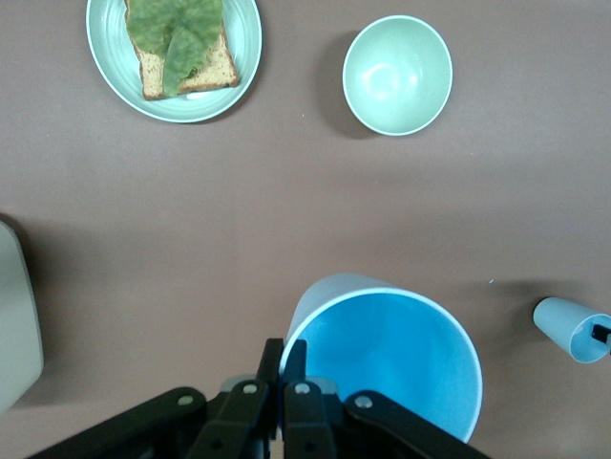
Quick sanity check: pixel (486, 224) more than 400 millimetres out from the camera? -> Yep.
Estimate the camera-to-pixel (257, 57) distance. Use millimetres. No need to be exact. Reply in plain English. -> 448 millimetres or so.
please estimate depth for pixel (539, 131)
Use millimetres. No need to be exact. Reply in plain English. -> It's roughly 529 millimetres from the lens.
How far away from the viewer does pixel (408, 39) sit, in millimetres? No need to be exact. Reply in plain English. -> It's roughly 460 millimetres from the lens.
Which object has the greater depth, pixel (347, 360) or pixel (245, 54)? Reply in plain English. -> That would be pixel (245, 54).
